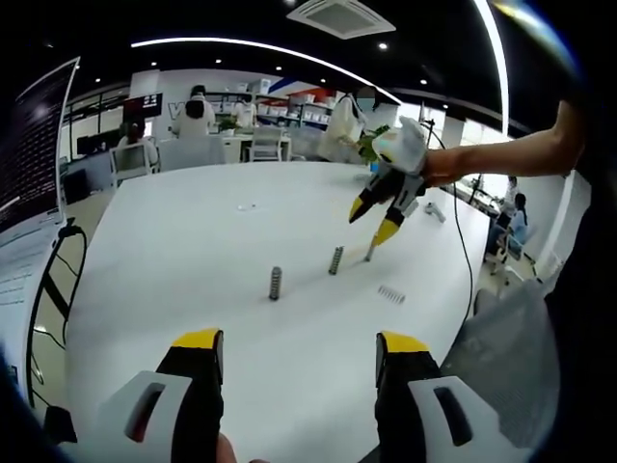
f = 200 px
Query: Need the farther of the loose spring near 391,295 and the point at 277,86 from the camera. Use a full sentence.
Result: Checking the loose spring near 391,295 against the point at 277,86, the farther from the camera turns out to be the point at 277,86.
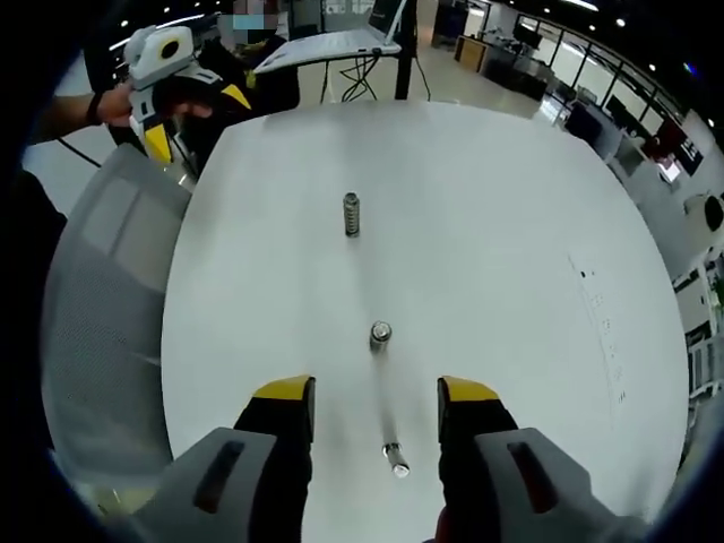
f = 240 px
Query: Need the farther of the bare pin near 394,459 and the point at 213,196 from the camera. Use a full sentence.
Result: Checking the bare pin near 394,459 against the point at 213,196, the farther from the camera turns out to be the point at 213,196.
